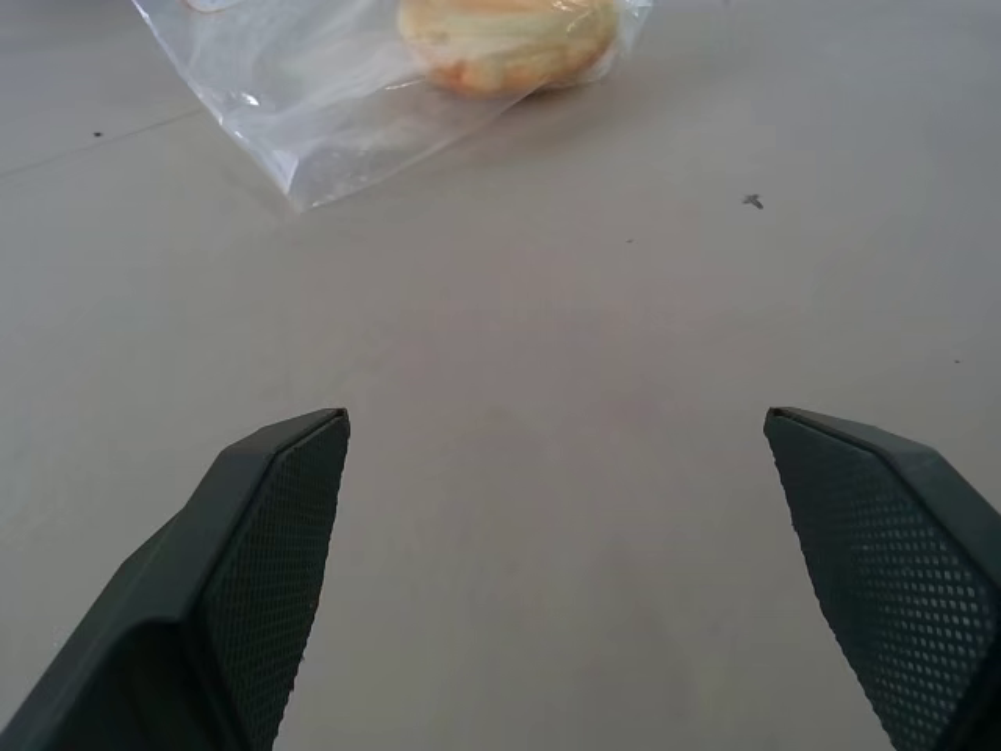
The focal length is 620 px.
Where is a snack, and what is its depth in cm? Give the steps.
Location: (480, 47)
Opposite edges: (413, 49), (607, 49)
Size in pixels = 607 − 413 = 194 px
Physical size ≈ 8.0 cm
Distance = focal length × physical size ÷ size in pixels = 620 × 8.0 ÷ 194 = 25.6 cm
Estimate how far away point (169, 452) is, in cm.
16.0
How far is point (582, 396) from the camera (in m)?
0.169
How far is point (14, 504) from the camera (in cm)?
15.2
